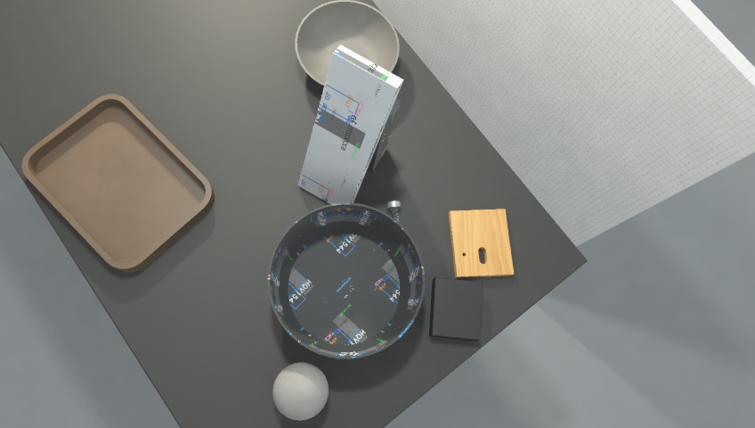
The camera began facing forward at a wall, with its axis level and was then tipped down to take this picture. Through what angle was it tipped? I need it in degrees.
73
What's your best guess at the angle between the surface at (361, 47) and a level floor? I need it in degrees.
3
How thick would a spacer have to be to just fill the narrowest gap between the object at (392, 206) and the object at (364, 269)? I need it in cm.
2.4
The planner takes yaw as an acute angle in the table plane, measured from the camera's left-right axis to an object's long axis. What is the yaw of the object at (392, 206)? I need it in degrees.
84
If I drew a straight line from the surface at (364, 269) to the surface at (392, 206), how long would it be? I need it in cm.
9.4
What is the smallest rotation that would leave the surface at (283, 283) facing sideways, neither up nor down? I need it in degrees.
27
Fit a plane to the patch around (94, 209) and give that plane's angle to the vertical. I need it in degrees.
90
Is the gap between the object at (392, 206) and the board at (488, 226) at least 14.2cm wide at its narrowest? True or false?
false
